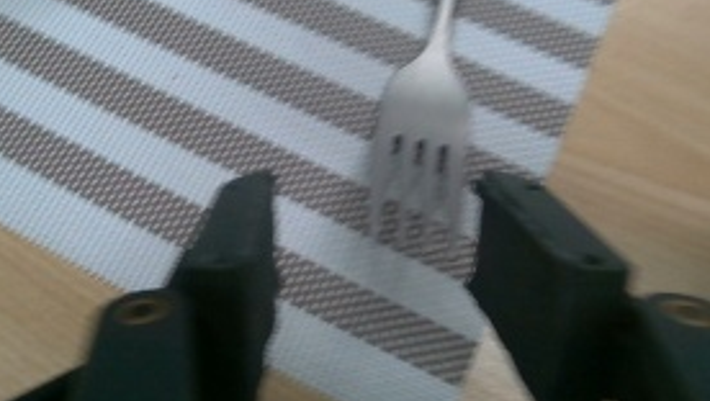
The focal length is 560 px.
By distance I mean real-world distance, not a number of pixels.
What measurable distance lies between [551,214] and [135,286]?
9.6 cm

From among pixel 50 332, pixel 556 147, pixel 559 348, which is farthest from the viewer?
pixel 556 147

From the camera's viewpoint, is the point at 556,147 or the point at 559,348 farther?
the point at 556,147

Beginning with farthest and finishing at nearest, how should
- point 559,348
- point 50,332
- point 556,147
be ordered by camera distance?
point 556,147
point 50,332
point 559,348

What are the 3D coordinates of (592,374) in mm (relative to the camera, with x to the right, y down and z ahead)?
(31, 23, 76)

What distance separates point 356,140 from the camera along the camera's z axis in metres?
0.145

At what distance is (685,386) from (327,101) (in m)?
0.108

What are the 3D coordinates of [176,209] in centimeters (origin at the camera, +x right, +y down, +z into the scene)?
(-4.5, 0.2, 13.7)

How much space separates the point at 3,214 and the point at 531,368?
0.126 m

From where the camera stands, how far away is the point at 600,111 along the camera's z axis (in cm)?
15.2

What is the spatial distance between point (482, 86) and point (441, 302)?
0.059m

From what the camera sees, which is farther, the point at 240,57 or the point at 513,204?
the point at 240,57

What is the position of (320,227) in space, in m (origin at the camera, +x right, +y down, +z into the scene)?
(-0.009, 0.007, 0.139)

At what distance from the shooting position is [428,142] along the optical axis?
143mm

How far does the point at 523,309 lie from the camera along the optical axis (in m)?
0.083

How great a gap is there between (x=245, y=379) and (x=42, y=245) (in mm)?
86

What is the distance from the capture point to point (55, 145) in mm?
140

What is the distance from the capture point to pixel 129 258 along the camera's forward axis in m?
0.134

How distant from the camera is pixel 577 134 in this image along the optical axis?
149 millimetres

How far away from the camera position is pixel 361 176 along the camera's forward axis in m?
0.143

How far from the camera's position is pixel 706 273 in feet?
0.465

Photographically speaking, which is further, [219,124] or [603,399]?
[219,124]

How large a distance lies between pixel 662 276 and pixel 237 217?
0.111m
